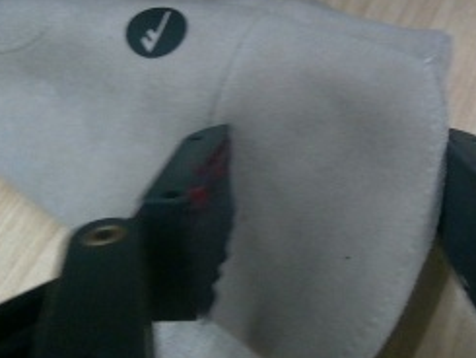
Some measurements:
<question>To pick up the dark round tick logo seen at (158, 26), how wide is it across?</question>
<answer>Just about 15 mm.</answer>
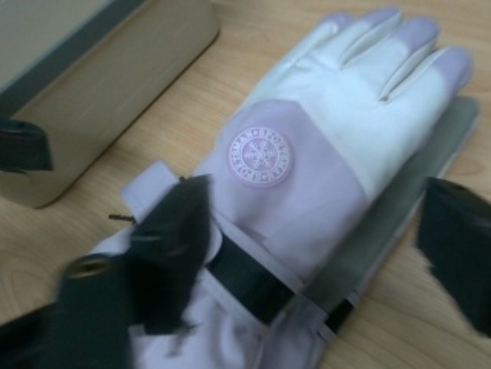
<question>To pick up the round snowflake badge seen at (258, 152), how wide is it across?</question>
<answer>Just about 28 mm.</answer>
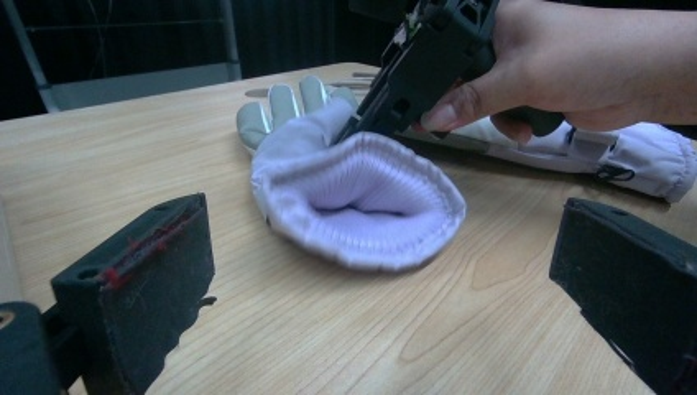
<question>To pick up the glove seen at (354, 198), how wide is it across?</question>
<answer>Just about 72 mm.</answer>
